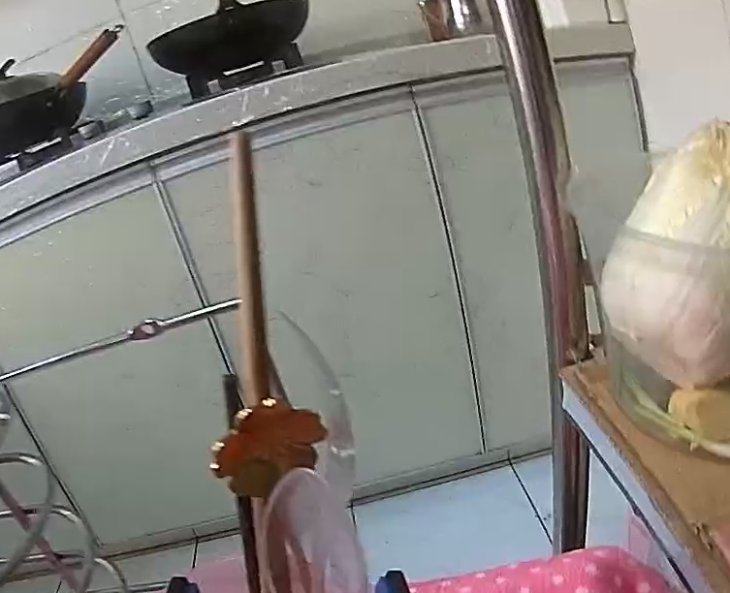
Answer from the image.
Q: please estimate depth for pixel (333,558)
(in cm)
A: 12.7
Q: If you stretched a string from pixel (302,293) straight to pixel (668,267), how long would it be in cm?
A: 68.2
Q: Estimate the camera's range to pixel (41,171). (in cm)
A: 79.8
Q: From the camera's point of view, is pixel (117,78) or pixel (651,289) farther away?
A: pixel (117,78)
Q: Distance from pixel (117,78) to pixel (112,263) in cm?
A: 66.1
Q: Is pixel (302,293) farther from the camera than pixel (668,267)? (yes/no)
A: Yes
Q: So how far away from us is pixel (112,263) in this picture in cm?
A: 87.5
